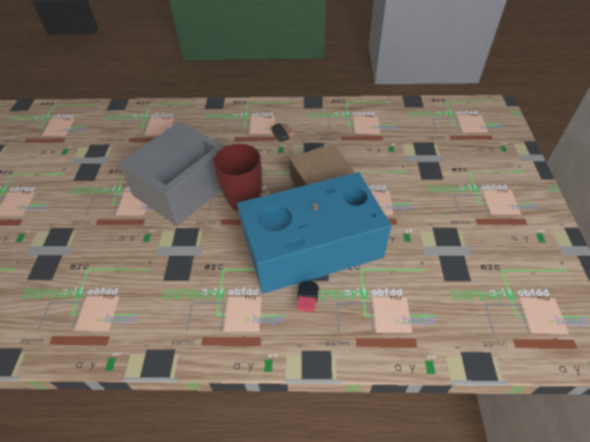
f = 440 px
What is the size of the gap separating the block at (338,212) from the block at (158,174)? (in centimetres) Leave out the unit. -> 8.7
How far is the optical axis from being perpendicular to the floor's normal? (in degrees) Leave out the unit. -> 51
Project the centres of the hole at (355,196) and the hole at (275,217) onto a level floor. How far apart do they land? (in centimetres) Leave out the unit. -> 10.7
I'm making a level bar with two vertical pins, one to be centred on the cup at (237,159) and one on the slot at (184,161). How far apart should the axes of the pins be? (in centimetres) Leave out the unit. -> 7.9
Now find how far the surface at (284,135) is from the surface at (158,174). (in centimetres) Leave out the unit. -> 22.6
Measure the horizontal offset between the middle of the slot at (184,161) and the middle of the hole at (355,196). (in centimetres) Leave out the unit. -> 24.4
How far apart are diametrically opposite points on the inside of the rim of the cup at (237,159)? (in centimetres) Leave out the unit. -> 6.1
